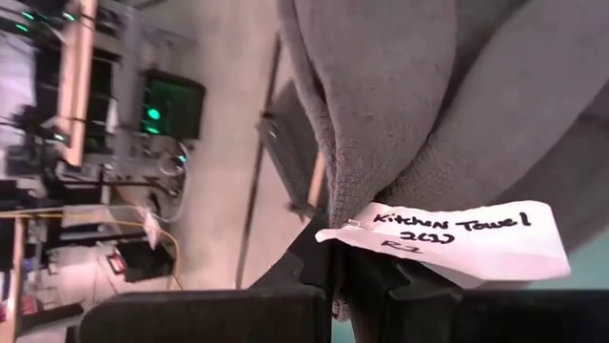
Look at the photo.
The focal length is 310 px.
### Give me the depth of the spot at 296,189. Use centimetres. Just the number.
95.4

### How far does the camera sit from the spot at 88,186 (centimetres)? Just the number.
283.1

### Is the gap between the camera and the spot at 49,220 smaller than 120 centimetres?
no

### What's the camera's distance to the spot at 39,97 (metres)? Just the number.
2.639

